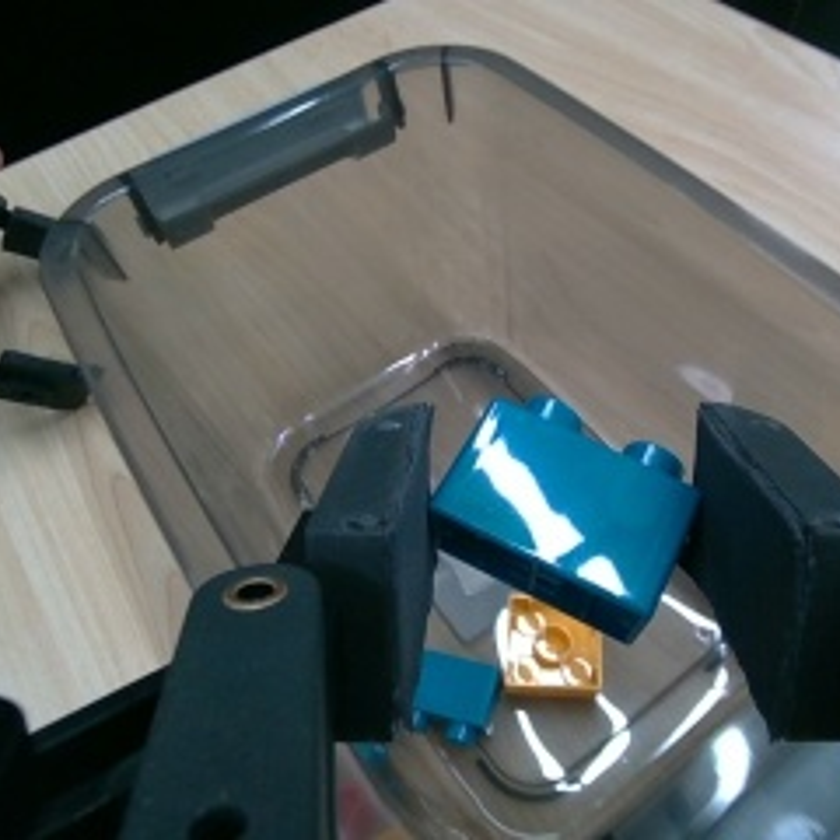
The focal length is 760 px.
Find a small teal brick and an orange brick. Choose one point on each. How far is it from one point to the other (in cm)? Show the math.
Small teal brick: pixel (456, 691), depth ≈ 24.2 cm
Orange brick: pixel (547, 645), depth ≈ 25.8 cm
Offset across the image ≈ 3.1 cm
Depth offset = 25.8 − 24.2 = 1.6 cm
Total distance = √(offset across the image² + depth offset²) = √(3.1² + 1.6²) = 3.5 cm
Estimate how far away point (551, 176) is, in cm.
25.8
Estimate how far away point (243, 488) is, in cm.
30.9
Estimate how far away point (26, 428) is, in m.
0.34
